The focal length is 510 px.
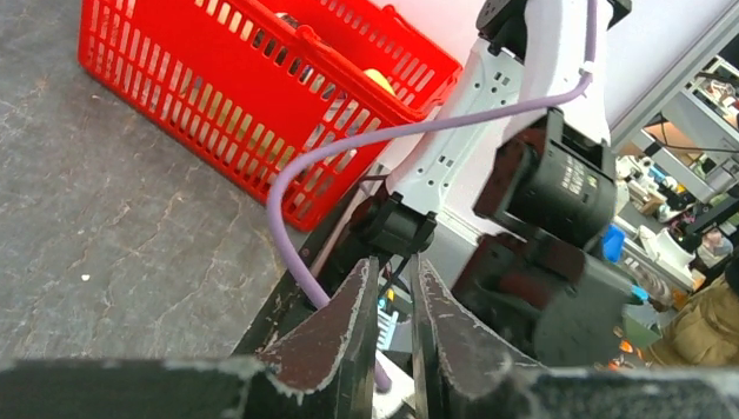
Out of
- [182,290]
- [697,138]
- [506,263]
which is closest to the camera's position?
[506,263]

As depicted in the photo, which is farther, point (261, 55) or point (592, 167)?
point (261, 55)

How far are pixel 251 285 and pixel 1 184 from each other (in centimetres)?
25.7

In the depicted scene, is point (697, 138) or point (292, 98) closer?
point (292, 98)

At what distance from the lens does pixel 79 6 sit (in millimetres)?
788

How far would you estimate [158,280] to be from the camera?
520 millimetres

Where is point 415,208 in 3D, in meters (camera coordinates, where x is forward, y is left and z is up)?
(0.571, -0.053, 0.001)

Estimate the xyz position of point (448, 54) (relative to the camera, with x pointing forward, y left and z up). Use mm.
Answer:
(787, -125, 242)

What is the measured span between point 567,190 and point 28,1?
782mm

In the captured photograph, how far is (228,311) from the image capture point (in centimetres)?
54.0

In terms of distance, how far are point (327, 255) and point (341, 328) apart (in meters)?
0.562

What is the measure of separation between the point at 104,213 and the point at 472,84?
40.5 cm

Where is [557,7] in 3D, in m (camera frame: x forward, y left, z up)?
(0.407, -0.155, 0.166)

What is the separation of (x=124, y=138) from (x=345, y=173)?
0.277 meters

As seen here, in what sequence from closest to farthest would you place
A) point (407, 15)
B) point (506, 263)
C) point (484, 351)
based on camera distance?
point (484, 351) → point (506, 263) → point (407, 15)

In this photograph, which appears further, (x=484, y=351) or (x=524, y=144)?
(x=524, y=144)

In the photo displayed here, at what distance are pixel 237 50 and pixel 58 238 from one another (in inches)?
10.41

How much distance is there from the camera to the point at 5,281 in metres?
0.442

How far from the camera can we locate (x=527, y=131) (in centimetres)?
34.6

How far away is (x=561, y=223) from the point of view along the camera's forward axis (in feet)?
1.065

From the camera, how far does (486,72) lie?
1.670 feet

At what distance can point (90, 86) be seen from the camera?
672 millimetres

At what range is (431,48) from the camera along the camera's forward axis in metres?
0.790
